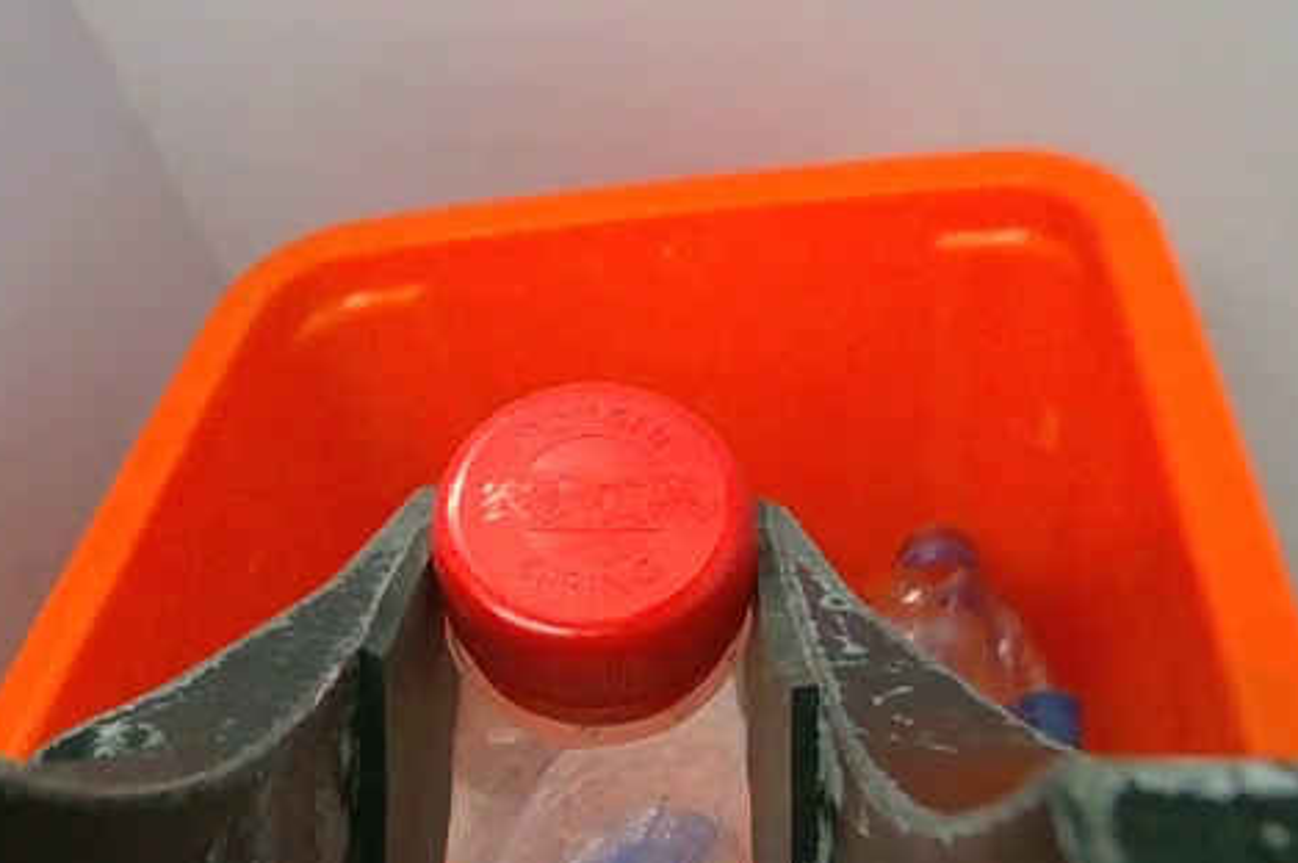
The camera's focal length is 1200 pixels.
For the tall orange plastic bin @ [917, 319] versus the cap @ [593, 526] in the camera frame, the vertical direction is up.
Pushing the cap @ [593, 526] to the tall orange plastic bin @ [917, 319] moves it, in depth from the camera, farther
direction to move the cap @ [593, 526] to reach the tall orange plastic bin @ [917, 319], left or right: right
